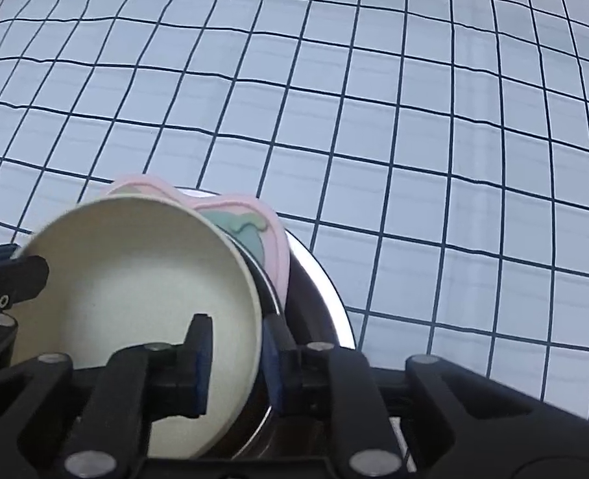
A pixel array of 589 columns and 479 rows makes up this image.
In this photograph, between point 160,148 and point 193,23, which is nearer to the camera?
point 160,148

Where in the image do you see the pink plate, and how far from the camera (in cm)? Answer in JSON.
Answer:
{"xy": [245, 224], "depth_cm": 21.3}

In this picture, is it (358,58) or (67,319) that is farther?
(358,58)

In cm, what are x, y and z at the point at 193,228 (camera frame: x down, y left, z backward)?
(-0.4, 3.7, -17.5)

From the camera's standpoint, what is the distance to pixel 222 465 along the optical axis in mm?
59

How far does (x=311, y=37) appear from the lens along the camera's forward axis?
13.35 inches

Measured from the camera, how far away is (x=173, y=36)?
342mm

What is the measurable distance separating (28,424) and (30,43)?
396mm

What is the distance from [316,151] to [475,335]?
14.9cm

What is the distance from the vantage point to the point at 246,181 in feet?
0.97

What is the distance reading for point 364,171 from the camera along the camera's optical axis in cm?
29.8

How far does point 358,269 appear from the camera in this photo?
276mm

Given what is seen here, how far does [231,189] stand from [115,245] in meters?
0.12

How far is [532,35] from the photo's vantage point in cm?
34.2

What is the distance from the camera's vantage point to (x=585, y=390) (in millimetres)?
246

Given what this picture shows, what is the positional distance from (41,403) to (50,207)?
0.851 ft

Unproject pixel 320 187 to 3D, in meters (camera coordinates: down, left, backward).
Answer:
(-0.031, -0.016, -0.295)

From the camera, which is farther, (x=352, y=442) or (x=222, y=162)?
(x=222, y=162)

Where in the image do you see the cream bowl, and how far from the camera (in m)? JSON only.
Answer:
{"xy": [134, 282], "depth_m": 0.188}
